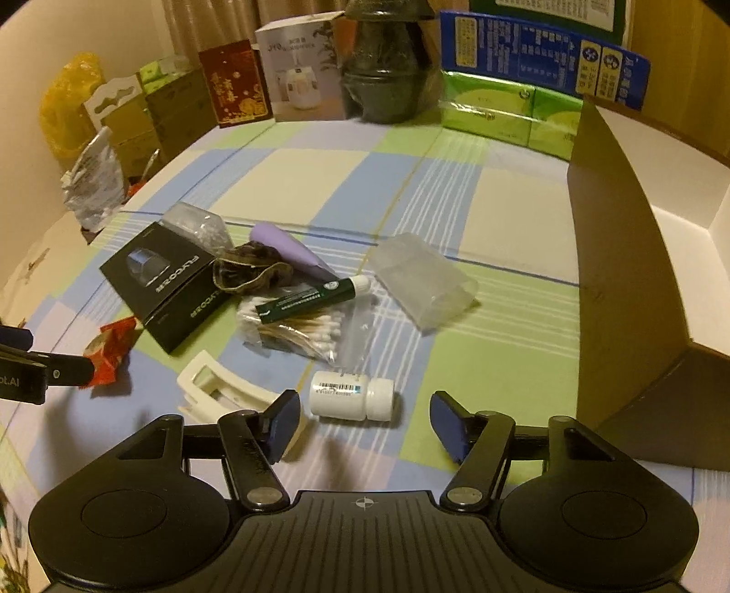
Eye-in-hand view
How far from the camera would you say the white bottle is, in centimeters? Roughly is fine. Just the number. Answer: 19
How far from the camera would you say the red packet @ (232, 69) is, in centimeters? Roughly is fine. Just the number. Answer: 44
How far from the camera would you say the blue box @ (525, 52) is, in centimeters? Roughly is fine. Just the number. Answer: 30
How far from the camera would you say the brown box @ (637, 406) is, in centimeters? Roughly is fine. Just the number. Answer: 12
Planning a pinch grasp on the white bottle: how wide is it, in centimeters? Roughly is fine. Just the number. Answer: 3
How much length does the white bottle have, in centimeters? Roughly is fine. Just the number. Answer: 5
